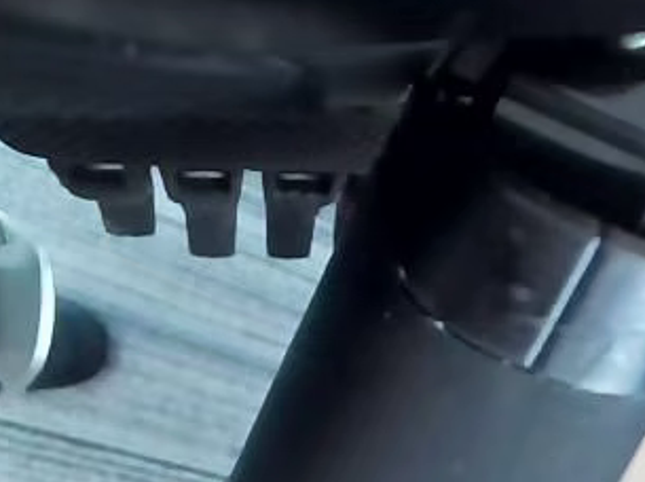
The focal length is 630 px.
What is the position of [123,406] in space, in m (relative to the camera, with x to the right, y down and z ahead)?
(-0.157, 0.129, 0.477)

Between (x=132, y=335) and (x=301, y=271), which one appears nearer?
(x=132, y=335)

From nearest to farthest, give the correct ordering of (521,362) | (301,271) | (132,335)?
(521,362) → (132,335) → (301,271)

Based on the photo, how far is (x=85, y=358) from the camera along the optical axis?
1.525 ft

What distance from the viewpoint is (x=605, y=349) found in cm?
4.8

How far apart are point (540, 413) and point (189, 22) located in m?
0.039

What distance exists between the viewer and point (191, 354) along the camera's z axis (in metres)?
0.508

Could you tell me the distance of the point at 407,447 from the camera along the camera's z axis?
0.164 ft

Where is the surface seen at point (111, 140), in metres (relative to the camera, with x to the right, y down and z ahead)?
(-0.026, -0.012, 0.082)

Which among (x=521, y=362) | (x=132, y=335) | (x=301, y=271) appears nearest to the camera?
(x=521, y=362)

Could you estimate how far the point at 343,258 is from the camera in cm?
5.7

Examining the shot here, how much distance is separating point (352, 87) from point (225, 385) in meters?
0.482

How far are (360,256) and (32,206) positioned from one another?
484 mm

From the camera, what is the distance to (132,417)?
47.8 cm

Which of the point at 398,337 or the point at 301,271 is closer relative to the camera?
the point at 398,337

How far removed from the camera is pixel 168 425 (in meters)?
0.488

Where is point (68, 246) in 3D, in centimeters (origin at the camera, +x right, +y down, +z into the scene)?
(-19.6, 0.5, 48.8)

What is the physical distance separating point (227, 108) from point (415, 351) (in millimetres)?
30

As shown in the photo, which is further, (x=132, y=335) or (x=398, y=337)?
(x=132, y=335)

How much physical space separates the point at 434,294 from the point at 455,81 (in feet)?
0.058

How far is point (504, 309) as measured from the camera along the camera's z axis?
0.048 metres

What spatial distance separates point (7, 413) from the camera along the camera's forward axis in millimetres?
443

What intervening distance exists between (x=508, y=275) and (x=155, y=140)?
0.050 m
